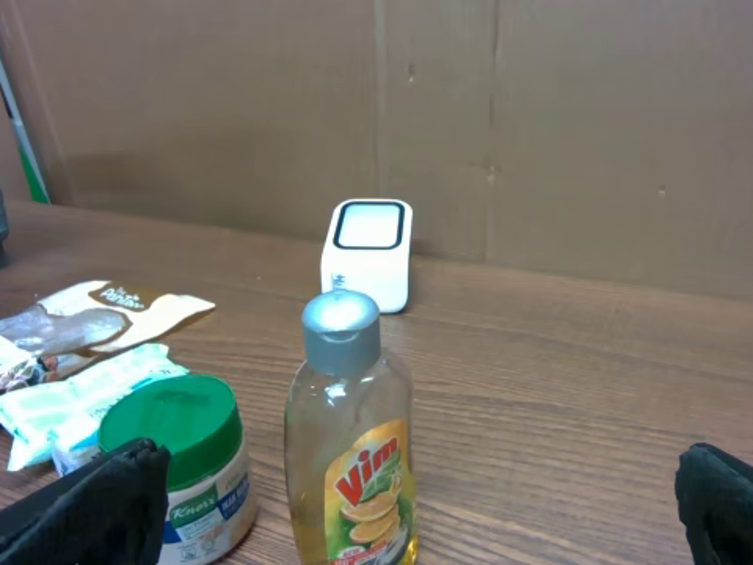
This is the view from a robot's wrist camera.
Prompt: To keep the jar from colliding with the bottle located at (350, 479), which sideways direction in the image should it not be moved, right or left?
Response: right

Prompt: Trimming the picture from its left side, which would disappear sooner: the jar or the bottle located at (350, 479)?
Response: the jar

